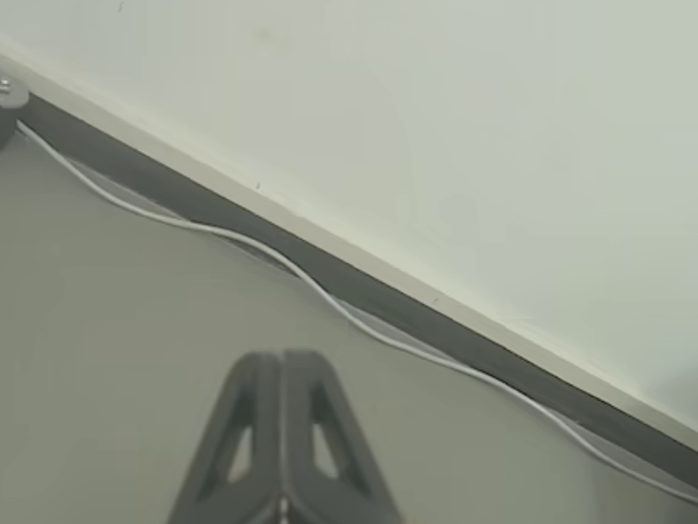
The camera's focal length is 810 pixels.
In camera coordinates, point 214,32 has a depth of 702 millimeters.
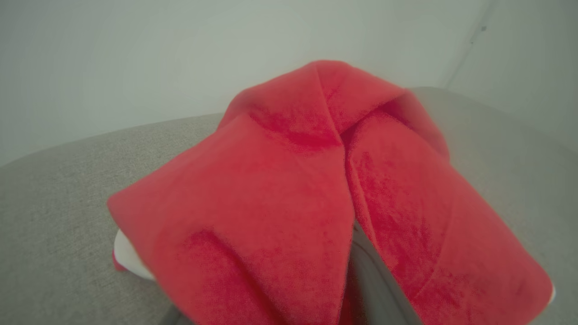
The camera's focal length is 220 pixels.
In camera coordinates, point 227,82 has a depth of 419 millimeters.
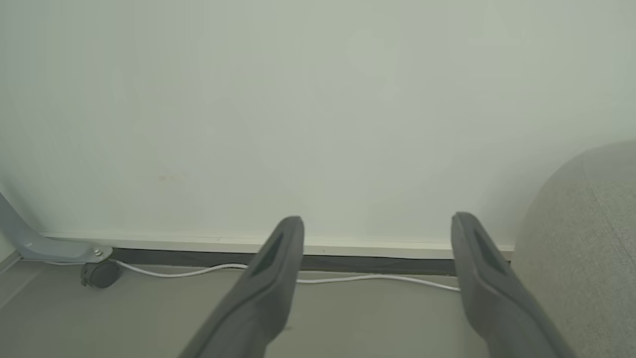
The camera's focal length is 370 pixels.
In camera coordinates, point 70,256 has a depth of 793 millimeters.
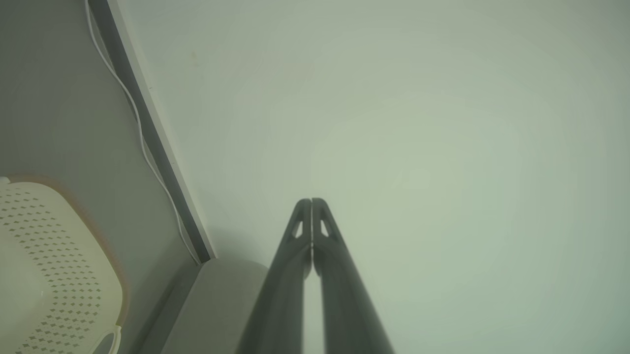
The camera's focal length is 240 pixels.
In camera coordinates, point 231,105 has a depth of 614 millimeters.
